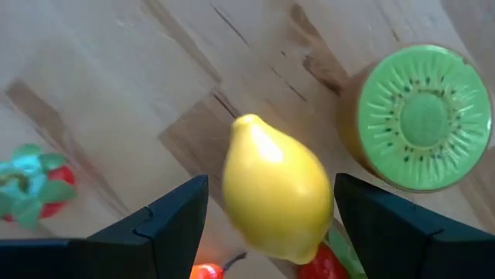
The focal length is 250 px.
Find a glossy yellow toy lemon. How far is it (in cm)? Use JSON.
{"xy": [276, 199], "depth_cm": 8.2}
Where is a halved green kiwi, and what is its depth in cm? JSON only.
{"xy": [421, 116], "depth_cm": 8.0}
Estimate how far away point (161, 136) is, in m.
0.119
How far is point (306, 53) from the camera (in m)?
0.106
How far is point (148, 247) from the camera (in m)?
0.055
